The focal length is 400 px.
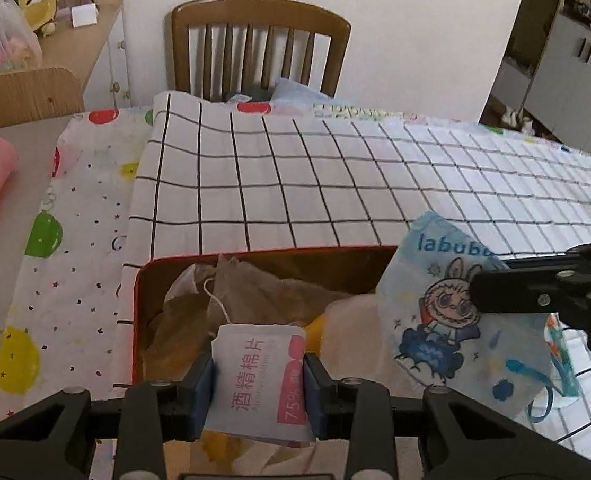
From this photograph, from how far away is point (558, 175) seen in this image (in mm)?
523

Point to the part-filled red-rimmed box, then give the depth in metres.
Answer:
(144,287), 0.208 metres

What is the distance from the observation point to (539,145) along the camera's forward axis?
583mm

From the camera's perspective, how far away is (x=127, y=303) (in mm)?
259

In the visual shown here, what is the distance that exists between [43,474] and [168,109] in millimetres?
395

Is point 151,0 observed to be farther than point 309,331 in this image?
Yes

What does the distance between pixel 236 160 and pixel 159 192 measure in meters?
0.092

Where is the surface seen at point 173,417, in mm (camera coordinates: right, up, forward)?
(-31, -45, 91)

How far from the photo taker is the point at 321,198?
0.373 meters

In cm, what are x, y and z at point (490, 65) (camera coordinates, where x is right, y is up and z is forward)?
(73.4, 65.4, 124.7)

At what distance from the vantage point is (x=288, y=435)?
0.121 metres

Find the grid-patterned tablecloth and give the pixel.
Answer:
[314, 181]

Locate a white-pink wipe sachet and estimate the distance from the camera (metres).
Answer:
(261, 383), 0.134 metres

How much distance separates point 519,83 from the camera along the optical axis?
240.4cm

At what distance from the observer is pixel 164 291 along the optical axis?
215 millimetres

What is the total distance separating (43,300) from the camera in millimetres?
249

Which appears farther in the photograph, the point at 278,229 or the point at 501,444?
the point at 278,229

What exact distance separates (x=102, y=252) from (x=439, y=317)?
0.828 ft

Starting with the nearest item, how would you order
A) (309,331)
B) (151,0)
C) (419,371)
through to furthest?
(419,371) < (309,331) < (151,0)

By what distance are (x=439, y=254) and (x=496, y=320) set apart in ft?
0.136
